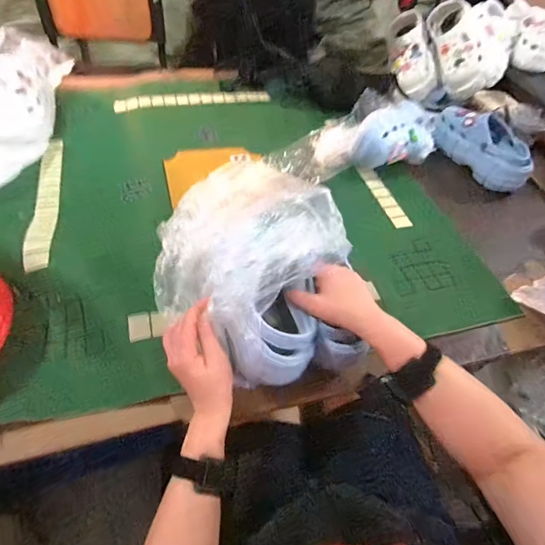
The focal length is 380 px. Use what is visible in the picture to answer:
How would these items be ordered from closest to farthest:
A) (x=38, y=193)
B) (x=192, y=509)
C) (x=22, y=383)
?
(x=192, y=509) < (x=22, y=383) < (x=38, y=193)

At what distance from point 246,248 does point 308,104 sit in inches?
27.69

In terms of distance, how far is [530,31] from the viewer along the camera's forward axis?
1079mm

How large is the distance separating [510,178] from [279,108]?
0.603m

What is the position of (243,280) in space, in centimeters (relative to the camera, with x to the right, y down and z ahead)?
(-3.7, 1.0, 47.3)

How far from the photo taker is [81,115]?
919mm

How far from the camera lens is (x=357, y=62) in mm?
1361

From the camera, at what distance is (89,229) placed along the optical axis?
26.38 inches

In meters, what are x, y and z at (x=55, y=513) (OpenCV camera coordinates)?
(-0.543, 0.603, 0.944)

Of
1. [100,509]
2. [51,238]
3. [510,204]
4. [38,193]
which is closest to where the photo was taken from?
[51,238]

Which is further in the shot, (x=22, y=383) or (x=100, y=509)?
(x=100, y=509)

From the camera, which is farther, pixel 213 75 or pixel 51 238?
pixel 213 75

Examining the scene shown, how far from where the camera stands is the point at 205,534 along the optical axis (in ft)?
1.296

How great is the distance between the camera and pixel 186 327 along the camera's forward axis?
1.520 feet

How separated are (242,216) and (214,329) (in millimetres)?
166

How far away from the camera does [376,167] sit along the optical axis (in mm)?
886

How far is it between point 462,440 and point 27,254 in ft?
2.178

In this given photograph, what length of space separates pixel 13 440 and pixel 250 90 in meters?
0.974

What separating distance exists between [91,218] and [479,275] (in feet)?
2.354

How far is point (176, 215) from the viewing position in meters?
0.572

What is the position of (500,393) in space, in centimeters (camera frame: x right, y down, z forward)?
(45.8, 24.4, 75.8)

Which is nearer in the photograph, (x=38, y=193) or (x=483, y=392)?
(x=483, y=392)

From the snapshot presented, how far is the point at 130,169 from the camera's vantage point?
0.807 metres
